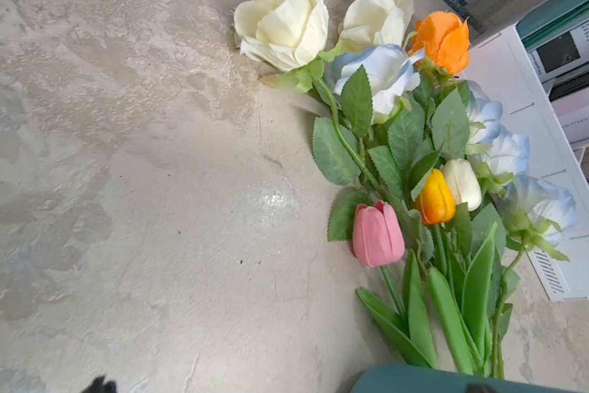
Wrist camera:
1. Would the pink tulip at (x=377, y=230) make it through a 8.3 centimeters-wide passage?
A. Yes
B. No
A. Yes
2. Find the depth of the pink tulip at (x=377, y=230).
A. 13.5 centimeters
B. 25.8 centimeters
B. 25.8 centimeters
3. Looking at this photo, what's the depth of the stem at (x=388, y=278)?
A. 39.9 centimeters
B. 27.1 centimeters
B. 27.1 centimeters
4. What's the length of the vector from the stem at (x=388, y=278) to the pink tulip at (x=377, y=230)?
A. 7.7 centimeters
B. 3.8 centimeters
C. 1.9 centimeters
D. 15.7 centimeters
B. 3.8 centimeters
